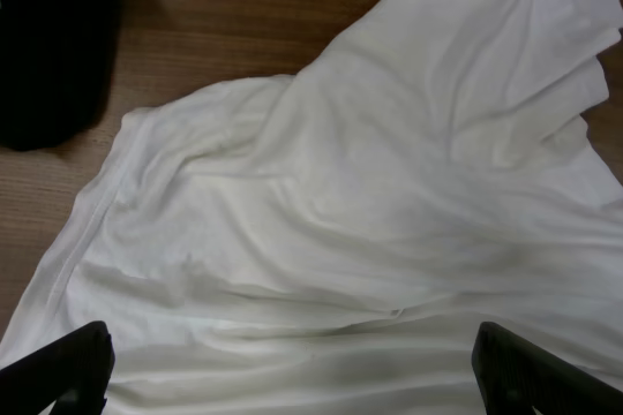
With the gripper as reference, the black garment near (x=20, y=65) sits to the left.
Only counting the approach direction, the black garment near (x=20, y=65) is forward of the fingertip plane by 13.1cm.
